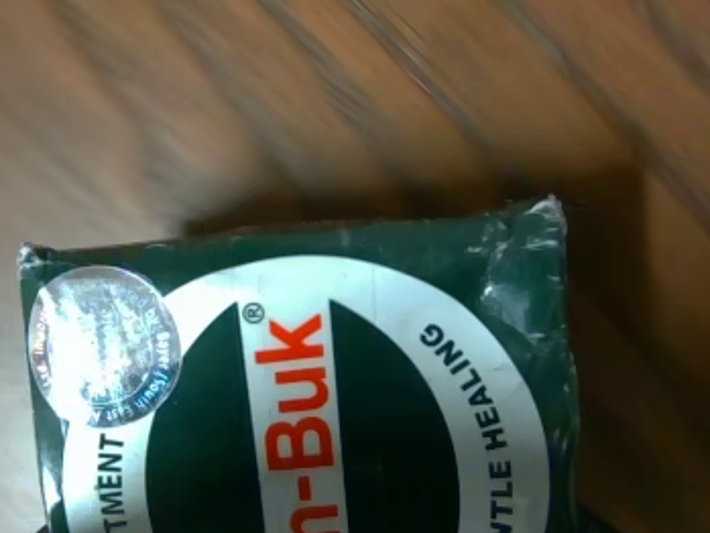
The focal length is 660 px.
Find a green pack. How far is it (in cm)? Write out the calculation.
Location: (304, 389)
Endpoints: (43, 483), (574, 435)
Size in the image = sqrt((574 - 43)**2 + (483 - 435)**2) = 533 px
True size ~ 6.0 cm
Distance = focal length * true size / size in the image = 660 * 6.0 / 533 = 7.4 cm
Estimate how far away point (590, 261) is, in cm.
9.6
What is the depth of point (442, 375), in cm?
7.2
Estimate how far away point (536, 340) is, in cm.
7.2
